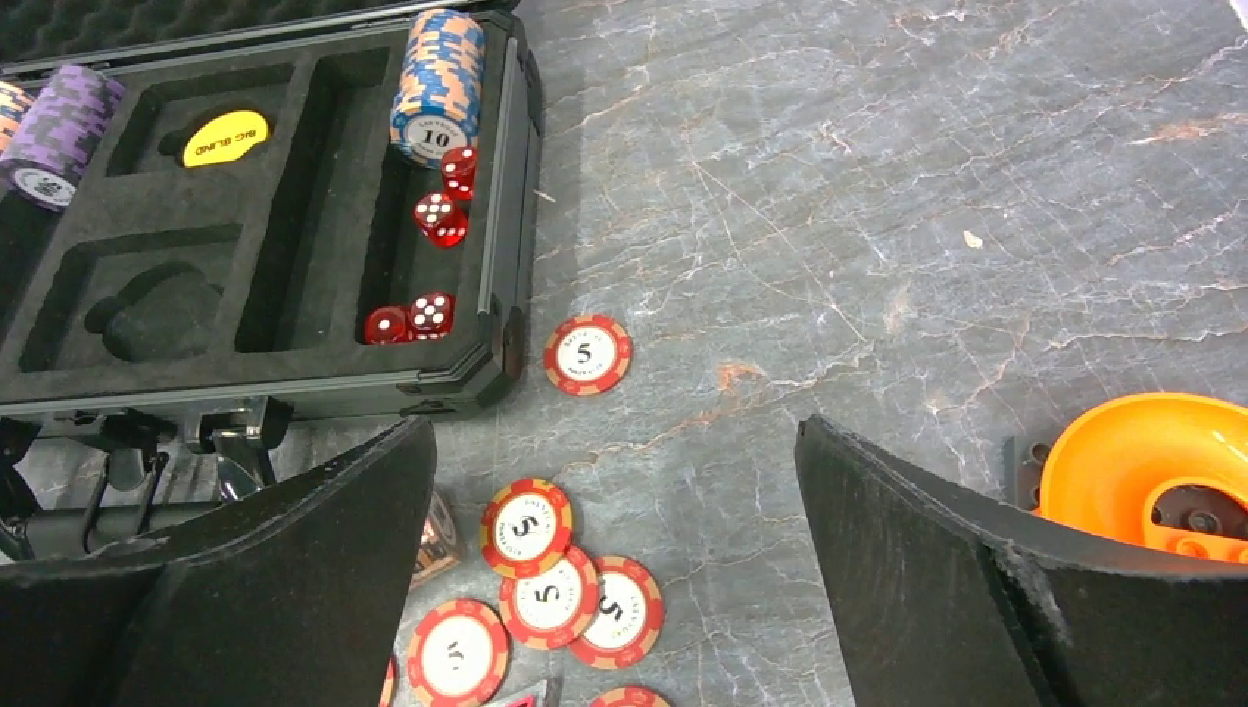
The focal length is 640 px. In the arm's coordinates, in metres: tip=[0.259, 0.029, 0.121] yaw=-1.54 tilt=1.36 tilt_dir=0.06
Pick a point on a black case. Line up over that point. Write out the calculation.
Black case: pixel (278, 234)
Where the gripper would land: (662, 528)
Gap right in the image: about -0.165 m
Gap up in the image: about 0.126 m
Image right, in the arm's axes = (cos(yaw), sin(yaw)) = (cos(-1.54), sin(-1.54)) = (0.031, -1.000)
Image up, in the arm's axes = (-sin(yaw), cos(yaw)) = (1.000, 0.031)
Move = gap right * image right + gap up * image up = -0.165 * (0.031, -1.000) + 0.126 * (1.000, 0.031) = (0.121, 0.169) m
Target = tip + move = (0.259, 0.029) + (0.121, 0.169) = (0.380, 0.198) m
Distance to move = sqrt(0.121^2 + 0.169^2) = 0.208 m
Lined up already (within 0.02 m)? 0.208 >= 0.02, so no
